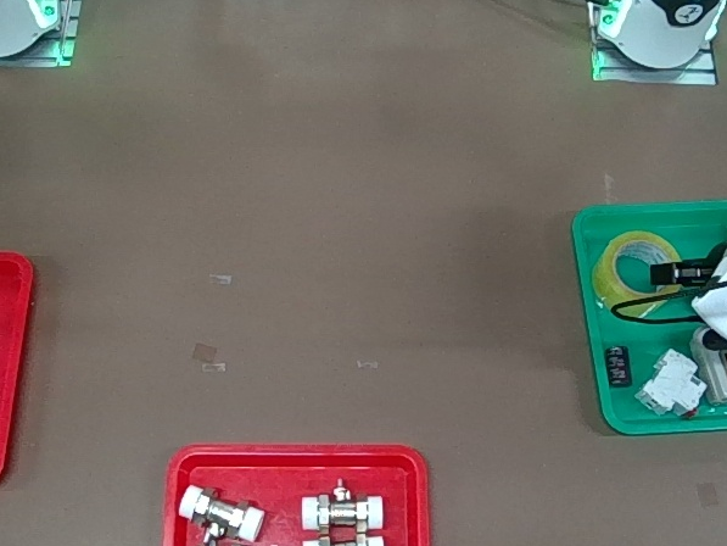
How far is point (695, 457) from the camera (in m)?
1.061
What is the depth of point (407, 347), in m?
1.110
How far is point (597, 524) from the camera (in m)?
1.032
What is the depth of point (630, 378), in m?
1.079
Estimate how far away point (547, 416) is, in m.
1.082
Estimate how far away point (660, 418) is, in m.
1.067
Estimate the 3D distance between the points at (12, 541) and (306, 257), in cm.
55.0
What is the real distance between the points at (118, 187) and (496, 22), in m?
0.659
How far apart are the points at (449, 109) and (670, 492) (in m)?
0.646
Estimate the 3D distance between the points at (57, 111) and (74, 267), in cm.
27.0
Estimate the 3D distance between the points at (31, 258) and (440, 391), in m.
0.617
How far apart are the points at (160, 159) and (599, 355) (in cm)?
70.3
